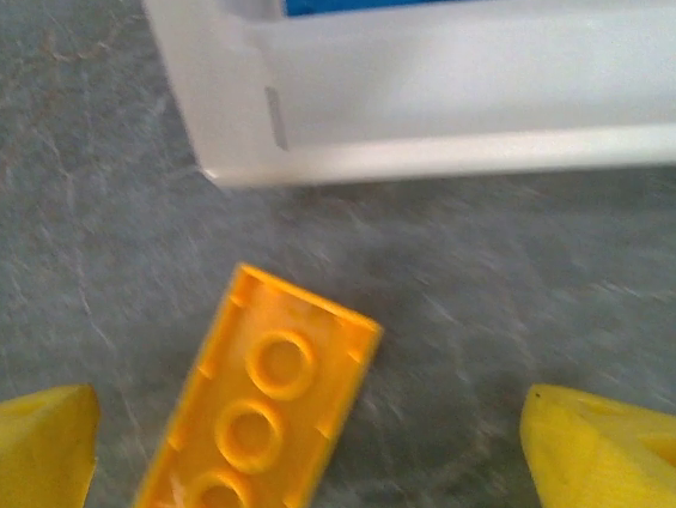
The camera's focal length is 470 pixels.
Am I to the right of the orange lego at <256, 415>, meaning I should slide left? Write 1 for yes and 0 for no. 1
